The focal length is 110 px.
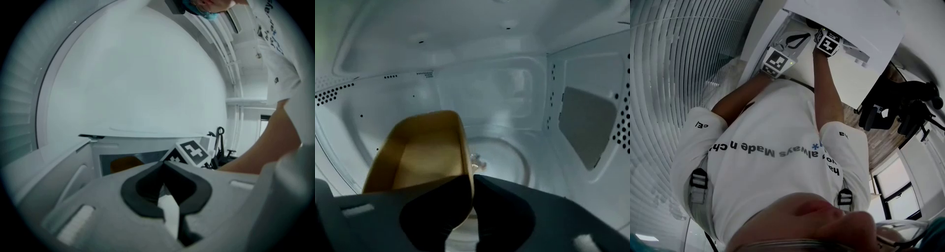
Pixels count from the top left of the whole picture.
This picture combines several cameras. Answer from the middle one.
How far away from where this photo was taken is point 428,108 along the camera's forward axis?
265 mm

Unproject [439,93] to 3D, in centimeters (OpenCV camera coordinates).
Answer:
(-9.4, -9.5, 29.3)

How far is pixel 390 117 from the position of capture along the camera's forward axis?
0.562 ft

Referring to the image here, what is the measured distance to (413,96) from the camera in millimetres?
225

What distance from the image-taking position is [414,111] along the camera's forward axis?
0.229 meters

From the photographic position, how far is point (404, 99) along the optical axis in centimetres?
20.2

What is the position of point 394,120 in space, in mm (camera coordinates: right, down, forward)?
(-152, -12, 179)

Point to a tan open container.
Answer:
(423, 152)

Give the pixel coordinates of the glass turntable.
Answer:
(505, 159)

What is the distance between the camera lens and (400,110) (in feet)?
0.635

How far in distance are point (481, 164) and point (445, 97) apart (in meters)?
0.206

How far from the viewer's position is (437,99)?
294 mm

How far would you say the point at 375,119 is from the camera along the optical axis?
5.45 inches
